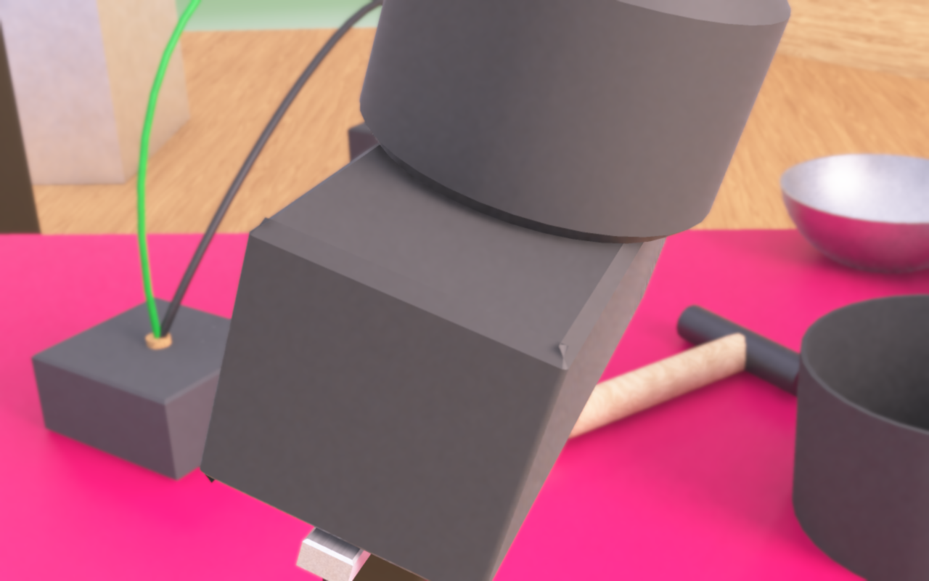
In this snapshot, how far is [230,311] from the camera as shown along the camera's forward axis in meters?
0.951

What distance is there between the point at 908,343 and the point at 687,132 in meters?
0.578

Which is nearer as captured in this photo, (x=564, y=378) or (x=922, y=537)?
(x=564, y=378)

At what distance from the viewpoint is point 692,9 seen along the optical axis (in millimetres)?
178

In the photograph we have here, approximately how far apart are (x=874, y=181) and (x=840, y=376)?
1.306 feet

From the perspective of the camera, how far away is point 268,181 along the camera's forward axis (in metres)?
3.457

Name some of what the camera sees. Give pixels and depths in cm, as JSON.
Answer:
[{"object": "bowl", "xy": [864, 197], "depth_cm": 105.6}]

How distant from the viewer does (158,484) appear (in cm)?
72.7

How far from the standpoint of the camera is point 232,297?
38.39 inches

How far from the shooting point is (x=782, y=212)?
3.082 meters

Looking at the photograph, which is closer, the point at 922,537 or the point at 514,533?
the point at 514,533

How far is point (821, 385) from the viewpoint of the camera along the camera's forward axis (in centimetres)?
61.3

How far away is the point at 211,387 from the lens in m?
0.735

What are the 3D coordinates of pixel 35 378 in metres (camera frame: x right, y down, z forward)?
(-0.273, 0.056, 0.773)

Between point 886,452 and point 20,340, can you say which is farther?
point 20,340

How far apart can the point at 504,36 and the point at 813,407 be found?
19.23 inches

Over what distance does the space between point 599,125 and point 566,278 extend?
24 mm

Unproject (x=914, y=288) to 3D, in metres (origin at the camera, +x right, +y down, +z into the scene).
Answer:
(0.350, -0.001, 0.943)
